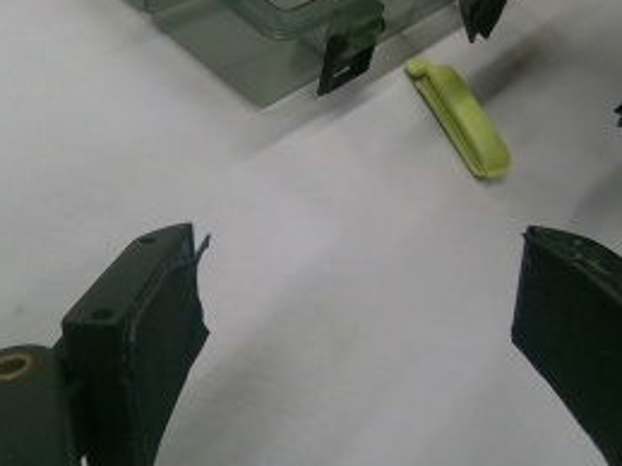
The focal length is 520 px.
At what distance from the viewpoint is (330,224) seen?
6.79 inches

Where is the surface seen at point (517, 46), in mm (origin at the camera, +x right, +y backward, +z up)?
(104, -266, 93)

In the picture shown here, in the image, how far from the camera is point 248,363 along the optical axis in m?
0.139

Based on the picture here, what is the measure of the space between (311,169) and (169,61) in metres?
0.069

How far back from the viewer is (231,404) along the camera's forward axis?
132 millimetres

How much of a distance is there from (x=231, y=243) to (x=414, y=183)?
0.074 metres

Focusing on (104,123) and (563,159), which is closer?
(104,123)

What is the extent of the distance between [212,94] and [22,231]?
83 mm

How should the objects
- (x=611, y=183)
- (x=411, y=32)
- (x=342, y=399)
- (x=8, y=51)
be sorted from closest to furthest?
(x=342, y=399) < (x=8, y=51) < (x=611, y=183) < (x=411, y=32)

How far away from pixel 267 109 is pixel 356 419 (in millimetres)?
115

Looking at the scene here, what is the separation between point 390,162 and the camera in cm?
19.6

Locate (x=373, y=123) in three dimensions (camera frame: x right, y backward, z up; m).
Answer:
(0.024, -0.206, 0.042)

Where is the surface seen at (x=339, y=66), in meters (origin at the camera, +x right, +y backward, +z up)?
(0.010, -0.193, 0.061)

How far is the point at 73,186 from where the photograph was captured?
157 mm

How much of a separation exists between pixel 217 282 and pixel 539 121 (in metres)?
0.167

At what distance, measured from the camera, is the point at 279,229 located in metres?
0.166

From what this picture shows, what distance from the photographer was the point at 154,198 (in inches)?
6.37

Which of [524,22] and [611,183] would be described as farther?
[524,22]

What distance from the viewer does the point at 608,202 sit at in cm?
21.5

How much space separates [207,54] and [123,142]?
1.93 inches

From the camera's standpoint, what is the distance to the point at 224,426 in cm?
12.8

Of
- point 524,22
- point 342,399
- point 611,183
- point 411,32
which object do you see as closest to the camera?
point 342,399

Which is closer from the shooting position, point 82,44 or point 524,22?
point 82,44
